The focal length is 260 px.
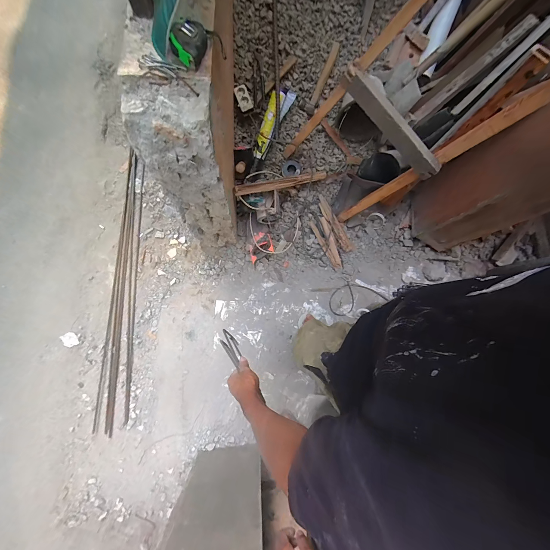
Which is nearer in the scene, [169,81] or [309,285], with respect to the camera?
[169,81]

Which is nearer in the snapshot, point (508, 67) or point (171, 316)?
point (508, 67)

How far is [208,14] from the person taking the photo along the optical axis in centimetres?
57.0

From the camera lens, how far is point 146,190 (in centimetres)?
147.6

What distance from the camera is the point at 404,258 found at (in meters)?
1.454

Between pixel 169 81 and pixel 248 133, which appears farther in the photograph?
pixel 248 133

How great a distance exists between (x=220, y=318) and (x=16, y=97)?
1.678 metres

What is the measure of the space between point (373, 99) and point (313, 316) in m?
0.938

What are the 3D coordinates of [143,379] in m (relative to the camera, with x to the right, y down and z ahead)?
(-0.650, 0.518, 1.292)

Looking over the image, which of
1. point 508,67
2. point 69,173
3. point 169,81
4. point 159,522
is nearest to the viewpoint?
point 169,81

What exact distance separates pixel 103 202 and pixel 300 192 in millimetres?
1081

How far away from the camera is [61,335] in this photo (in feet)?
4.280

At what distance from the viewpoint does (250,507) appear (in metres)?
0.760

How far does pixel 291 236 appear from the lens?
133.8 cm

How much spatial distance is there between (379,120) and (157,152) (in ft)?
2.423

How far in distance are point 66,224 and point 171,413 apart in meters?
1.127

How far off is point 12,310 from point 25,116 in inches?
41.83

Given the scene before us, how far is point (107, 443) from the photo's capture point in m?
1.242

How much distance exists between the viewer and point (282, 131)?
126.0cm

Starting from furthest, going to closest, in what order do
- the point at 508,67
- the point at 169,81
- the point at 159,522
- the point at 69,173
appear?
the point at 69,173, the point at 159,522, the point at 508,67, the point at 169,81

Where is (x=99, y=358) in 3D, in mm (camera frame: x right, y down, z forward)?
(-877, 419, 1307)

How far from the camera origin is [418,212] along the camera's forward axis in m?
1.312

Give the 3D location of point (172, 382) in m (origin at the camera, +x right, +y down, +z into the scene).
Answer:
(-0.495, 0.522, 1.265)
